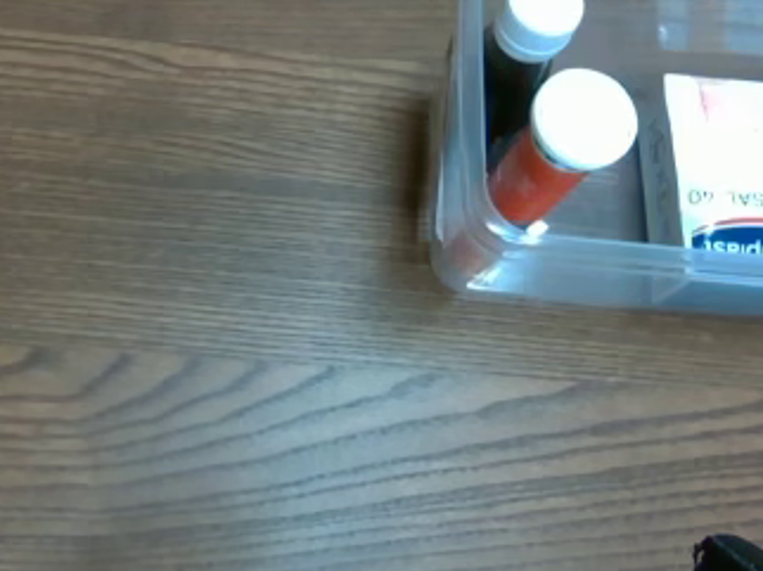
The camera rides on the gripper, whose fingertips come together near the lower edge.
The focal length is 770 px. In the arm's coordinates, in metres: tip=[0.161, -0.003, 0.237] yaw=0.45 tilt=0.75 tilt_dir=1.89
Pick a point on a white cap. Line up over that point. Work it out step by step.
White cap: pixel (539, 22)
Going straight down, the gripper lands at: (243, 528)
Offset right in the picture ≈ 0.098 m
Offset up in the picture ≈ 0.182 m
Picture right, in the arm's axes = (cos(yaw), sin(yaw)) = (cos(0.45), sin(0.45)) = (0.900, 0.435)
Picture up, in the arm's axes = (-sin(yaw), cos(yaw)) = (-0.435, 0.900)
Move = offset right × picture right + offset up × picture up = 0.098 × (0.900, 0.435) + 0.182 × (-0.435, 0.900) = (0.009, 0.206) m
Target = tip + move = (0.161, -0.003) + (0.009, 0.206) = (0.170, 0.203) m
Length of the move = √(0.009² + 0.206²) = 0.206 m
Lined up to begin with (within 0.02 m)? 0.206 ≥ 0.02, so no
